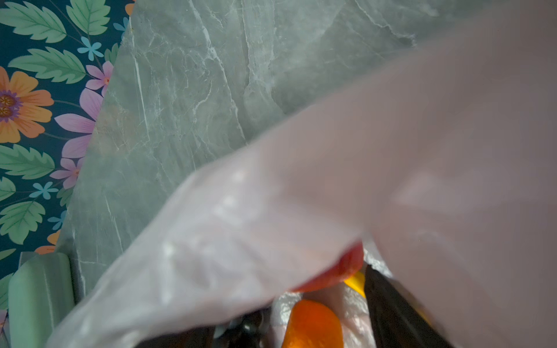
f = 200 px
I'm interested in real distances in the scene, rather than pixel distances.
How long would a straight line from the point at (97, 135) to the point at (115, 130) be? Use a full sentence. The straight-line distance between the point at (97, 135) and the point at (115, 130) is 1.9 in.
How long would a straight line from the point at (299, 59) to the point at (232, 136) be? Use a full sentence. The straight-line distance between the point at (299, 59) and the point at (232, 136) is 3.9 in.
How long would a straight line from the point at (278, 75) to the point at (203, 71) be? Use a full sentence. The straight-line distance between the point at (278, 75) and the point at (203, 71) is 4.1 in.
